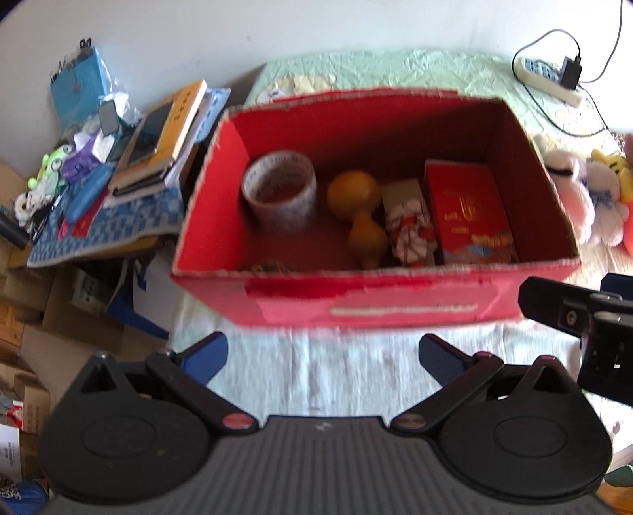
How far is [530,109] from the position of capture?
15.19 inches

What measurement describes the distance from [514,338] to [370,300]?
17.0 centimetres

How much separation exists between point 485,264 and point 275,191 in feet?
0.842

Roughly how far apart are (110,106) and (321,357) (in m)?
0.697

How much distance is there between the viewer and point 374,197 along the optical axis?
289 millimetres

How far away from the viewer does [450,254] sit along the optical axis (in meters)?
0.246

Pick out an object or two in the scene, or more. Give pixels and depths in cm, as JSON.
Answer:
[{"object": "red box", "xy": [395, 305], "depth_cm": 20.9}]

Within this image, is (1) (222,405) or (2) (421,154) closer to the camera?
(1) (222,405)

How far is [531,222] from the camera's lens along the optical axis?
0.210 metres

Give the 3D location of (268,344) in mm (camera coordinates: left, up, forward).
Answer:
(57, -81, 279)

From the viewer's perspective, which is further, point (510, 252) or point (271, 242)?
point (271, 242)

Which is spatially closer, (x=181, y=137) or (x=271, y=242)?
(x=271, y=242)

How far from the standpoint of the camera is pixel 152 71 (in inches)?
20.85

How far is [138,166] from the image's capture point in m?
0.418

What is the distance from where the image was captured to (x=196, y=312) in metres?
0.305

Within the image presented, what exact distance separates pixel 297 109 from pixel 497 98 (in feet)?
0.664

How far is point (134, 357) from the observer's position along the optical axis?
1.066 m

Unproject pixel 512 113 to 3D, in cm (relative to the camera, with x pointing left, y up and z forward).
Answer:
(-17.4, 14.0, 21.0)
